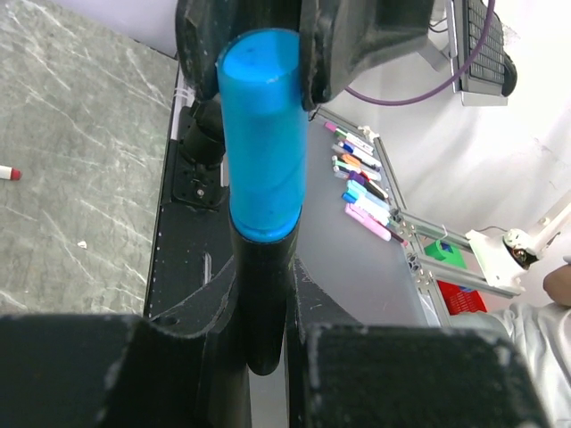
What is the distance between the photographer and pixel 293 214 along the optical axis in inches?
3.10

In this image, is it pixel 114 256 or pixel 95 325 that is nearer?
pixel 95 325

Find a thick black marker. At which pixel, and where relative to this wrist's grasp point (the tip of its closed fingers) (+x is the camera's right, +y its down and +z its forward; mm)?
(260,295), offset (-1, 4, -53)

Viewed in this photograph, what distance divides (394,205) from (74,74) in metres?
0.684

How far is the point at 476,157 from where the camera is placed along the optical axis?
1.204m

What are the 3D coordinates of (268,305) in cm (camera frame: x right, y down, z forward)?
(-0.4, 2.6, 10.0)

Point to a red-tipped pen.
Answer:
(10, 172)

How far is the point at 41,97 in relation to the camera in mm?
446

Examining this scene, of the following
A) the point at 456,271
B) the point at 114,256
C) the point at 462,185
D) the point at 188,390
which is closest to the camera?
the point at 188,390

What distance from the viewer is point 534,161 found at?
1249 mm

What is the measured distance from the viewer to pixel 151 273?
403mm

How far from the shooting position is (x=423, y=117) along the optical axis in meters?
1.037

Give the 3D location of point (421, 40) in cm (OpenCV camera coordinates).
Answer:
(3.9, -5.1, 9.9)

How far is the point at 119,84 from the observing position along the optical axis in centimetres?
53.7

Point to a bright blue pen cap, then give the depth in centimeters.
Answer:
[260, 134], 6.0 centimeters

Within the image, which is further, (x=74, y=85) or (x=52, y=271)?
(x=74, y=85)

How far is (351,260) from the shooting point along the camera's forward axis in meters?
0.615

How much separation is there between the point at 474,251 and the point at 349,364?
98.1 cm

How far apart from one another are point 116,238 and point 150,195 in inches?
3.16

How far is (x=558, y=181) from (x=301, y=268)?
1626mm
